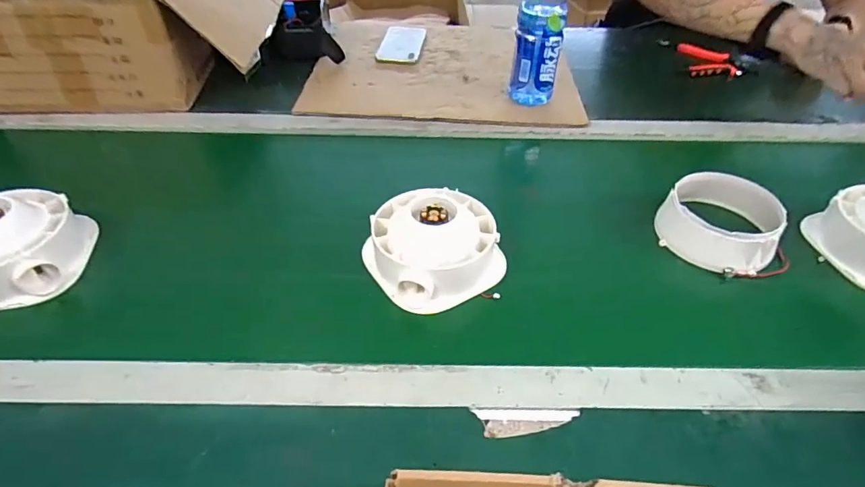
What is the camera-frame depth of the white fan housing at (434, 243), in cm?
51.4
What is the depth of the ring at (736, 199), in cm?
55.9
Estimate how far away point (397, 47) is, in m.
0.917
